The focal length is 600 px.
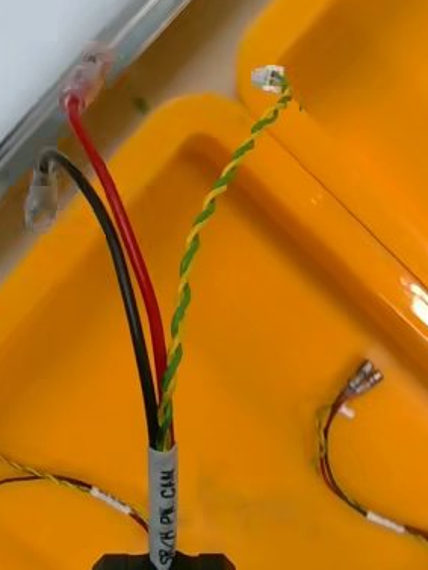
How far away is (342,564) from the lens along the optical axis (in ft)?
1.136

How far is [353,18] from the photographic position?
0.927ft

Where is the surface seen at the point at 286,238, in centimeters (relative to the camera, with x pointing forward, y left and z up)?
(30.1, -3.6, 2.3)

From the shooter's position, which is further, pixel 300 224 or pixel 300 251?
pixel 300 251

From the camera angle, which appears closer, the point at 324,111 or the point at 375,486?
the point at 324,111

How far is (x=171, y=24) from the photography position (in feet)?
0.913

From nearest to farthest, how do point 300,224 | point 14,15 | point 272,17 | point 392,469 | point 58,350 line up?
1. point 272,17
2. point 300,224
3. point 14,15
4. point 58,350
5. point 392,469

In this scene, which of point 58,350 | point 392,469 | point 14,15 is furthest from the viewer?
point 392,469

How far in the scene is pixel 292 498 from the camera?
1.096 feet

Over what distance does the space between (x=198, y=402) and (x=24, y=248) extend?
12.1cm

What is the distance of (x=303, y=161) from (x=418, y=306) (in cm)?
7.5

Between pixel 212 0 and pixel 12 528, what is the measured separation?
11.64 inches

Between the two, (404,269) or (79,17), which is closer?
(404,269)

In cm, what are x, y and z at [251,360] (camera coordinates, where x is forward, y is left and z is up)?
(31.5, -1.9, -3.9)

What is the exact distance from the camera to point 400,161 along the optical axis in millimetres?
298

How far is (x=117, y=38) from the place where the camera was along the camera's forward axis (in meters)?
0.250

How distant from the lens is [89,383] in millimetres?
311

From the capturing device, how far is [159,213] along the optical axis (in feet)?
0.969

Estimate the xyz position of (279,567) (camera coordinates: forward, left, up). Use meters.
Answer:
(0.344, -0.037, -0.161)

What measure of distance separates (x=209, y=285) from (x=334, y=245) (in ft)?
0.272

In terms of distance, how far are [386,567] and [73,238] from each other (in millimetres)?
265

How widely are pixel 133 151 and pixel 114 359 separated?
0.125 meters

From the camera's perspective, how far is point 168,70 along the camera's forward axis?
0.925 feet
